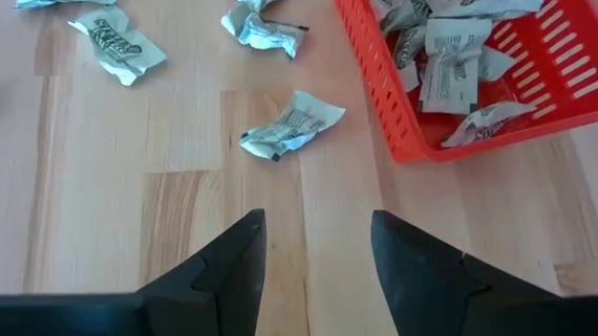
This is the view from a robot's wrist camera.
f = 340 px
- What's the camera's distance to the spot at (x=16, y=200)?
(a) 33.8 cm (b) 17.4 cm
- (b)
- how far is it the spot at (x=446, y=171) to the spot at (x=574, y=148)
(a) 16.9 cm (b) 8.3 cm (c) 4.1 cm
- (b)
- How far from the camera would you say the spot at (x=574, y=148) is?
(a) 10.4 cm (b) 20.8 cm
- (b)
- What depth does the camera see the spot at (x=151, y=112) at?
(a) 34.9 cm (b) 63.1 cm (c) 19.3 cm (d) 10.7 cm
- (c)
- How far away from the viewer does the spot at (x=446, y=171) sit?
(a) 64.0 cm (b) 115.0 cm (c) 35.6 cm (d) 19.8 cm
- (d)
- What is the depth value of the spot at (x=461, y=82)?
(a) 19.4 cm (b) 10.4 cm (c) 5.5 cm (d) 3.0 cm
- (a)
